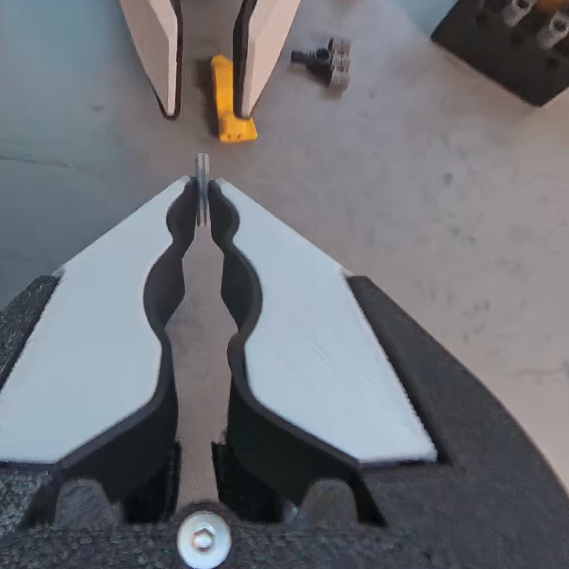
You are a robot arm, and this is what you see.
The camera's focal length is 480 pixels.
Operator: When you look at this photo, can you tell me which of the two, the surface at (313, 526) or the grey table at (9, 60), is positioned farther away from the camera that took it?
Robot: the grey table at (9, 60)
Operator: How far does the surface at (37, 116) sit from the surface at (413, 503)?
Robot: 17.5 cm
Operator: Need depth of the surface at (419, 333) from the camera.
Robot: 8.9 cm
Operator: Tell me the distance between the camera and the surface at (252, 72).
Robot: 14.0 cm
